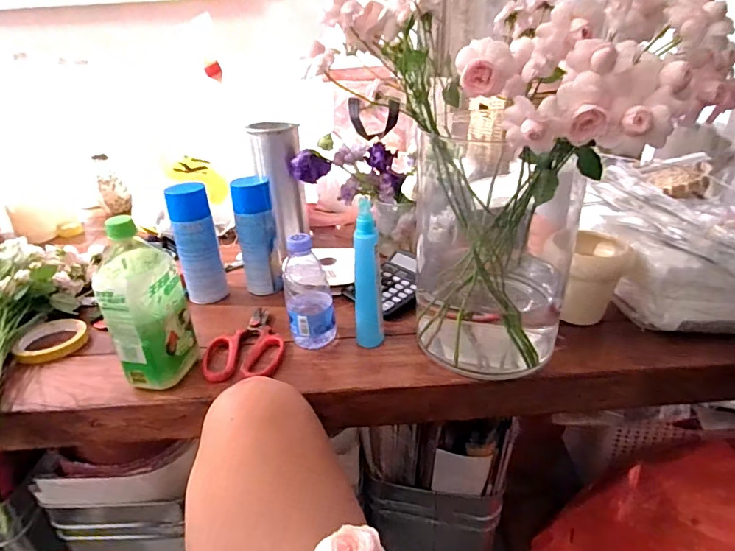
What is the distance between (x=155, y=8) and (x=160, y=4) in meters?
0.022

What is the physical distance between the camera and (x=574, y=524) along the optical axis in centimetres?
104.7

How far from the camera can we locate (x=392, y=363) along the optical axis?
63.7cm

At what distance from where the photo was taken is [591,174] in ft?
1.390

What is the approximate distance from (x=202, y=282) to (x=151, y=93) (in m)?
1.271

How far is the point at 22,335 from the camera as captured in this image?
68.7cm

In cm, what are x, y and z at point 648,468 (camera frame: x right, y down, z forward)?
(63.0, 43.3, 104.1)

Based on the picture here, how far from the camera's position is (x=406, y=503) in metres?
0.880

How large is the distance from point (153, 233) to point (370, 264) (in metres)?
0.646

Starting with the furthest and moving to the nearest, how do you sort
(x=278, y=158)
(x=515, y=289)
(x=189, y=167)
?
(x=189, y=167) > (x=278, y=158) > (x=515, y=289)

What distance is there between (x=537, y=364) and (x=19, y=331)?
0.736 meters

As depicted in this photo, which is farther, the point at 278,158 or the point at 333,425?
the point at 278,158

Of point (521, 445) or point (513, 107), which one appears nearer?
point (513, 107)

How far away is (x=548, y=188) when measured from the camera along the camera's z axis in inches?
19.92

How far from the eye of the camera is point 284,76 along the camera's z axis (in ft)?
5.560

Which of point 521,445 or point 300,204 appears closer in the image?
point 300,204

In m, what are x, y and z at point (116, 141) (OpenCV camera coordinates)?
(-0.964, -0.517, 1.784)

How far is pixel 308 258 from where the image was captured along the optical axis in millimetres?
669

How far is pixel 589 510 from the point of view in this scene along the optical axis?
103.5 centimetres

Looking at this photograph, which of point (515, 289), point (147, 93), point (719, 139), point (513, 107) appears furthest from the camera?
point (147, 93)

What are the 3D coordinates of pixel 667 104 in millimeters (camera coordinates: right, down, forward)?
(207, -118, 321)

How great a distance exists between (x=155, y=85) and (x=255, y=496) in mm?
1688

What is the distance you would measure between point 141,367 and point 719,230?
31.30 inches
